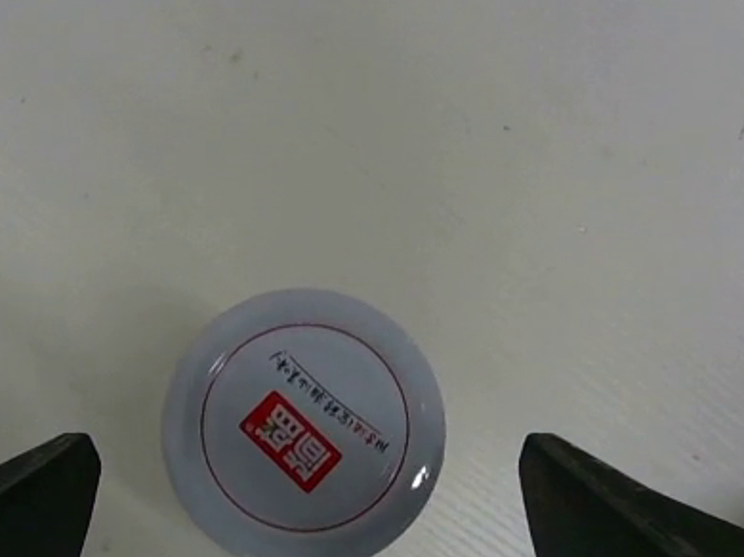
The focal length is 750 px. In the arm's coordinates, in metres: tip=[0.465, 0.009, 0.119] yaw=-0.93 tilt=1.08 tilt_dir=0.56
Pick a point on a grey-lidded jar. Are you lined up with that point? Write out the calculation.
Grey-lidded jar: at (306, 430)
Where the gripper would land, going straight down: (301, 455)
Gap right in the image ≈ 0.001 m
Gap up in the image ≈ 0.005 m
Image right, in the arm's axes = (cos(yaw), sin(yaw)) = (cos(-0.93), sin(-0.93)) = (0.598, -0.802)
Image up, in the arm's axes = (-sin(yaw), cos(yaw)) = (0.802, 0.598)
Move = gap right · image right + gap up · image up = 0.001 · (0.598, -0.802) + 0.005 · (0.802, 0.598) = (0.005, 0.002) m
Target = tip + move = (0.465, 0.009) + (0.005, 0.002) = (0.470, 0.011) m
Distance to move = √(0.005² + 0.002²) = 0.005 m
Lined up (within 0.02 m)? 0.005 < 0.02, so yes
